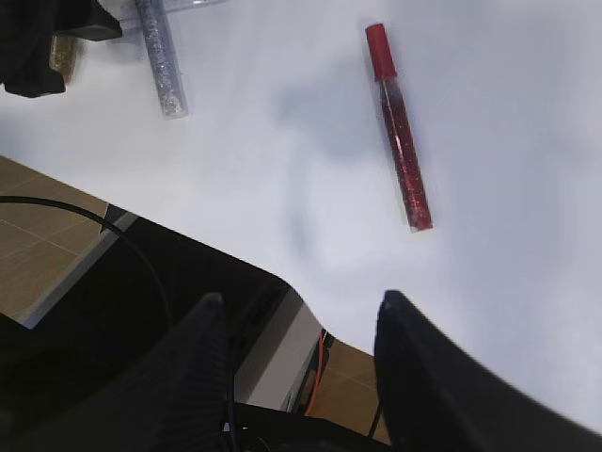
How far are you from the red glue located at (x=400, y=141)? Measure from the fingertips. about 18.8 centimeters
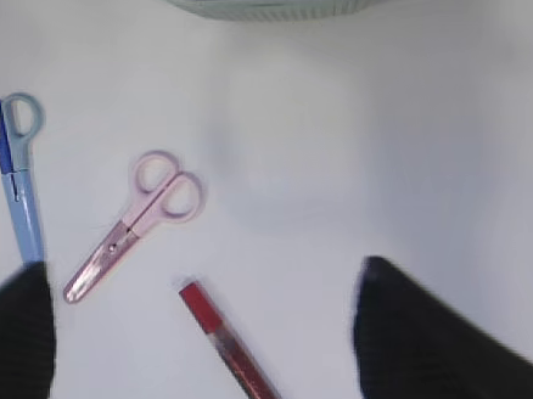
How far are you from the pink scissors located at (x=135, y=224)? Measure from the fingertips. about 28.4 centimeters
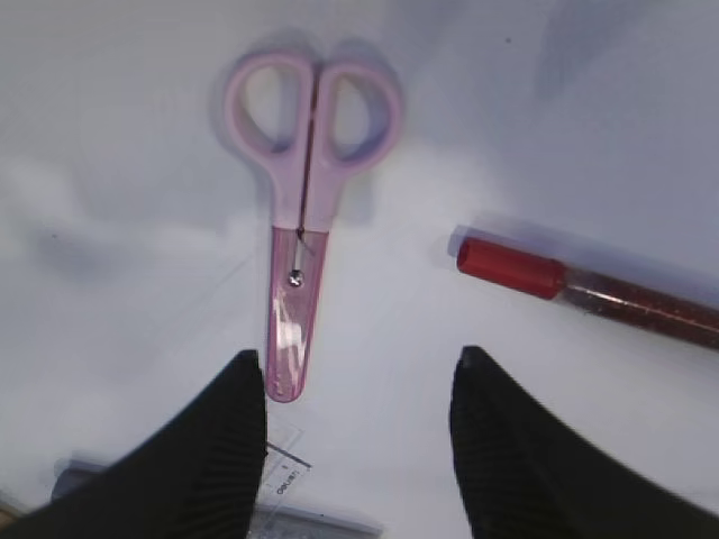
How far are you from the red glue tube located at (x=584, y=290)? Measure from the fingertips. about 10.1 centimeters
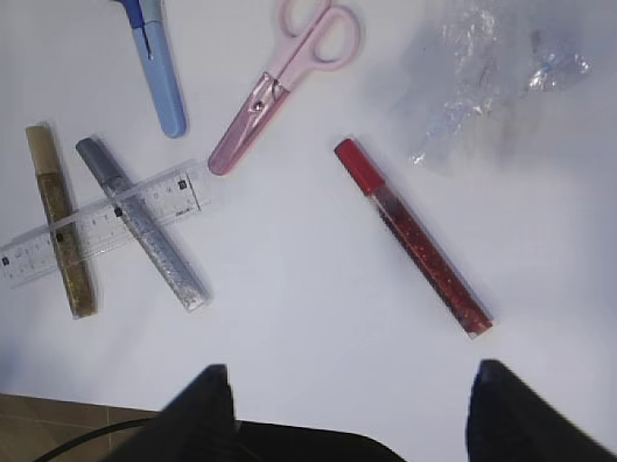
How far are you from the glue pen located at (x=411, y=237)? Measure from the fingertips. about 20.0 centimeters
